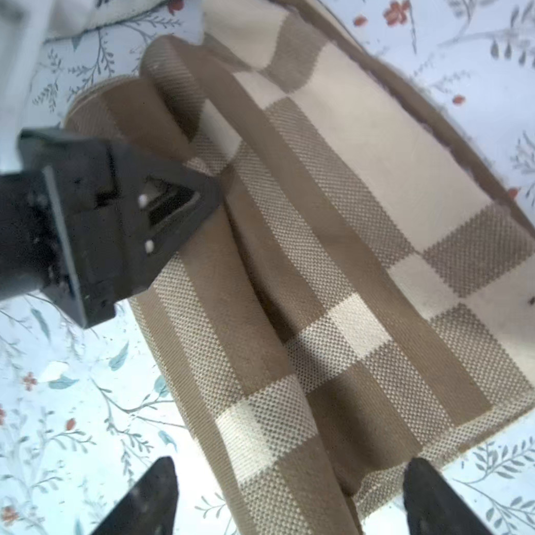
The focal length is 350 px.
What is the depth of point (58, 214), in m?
0.125
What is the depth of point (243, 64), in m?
0.248
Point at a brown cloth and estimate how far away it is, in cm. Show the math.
Location: (362, 319)
Edges: (167, 382), (445, 148)
Size in the image = √((445 − 167)² + (382 − 148)²) = 363 px
Physical size ≈ 20.3 cm
Distance from the camera = focal length × physical size ÷ size in the image = 350 × 20.3 ÷ 363 = 19.6 cm
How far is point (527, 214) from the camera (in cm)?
19.5
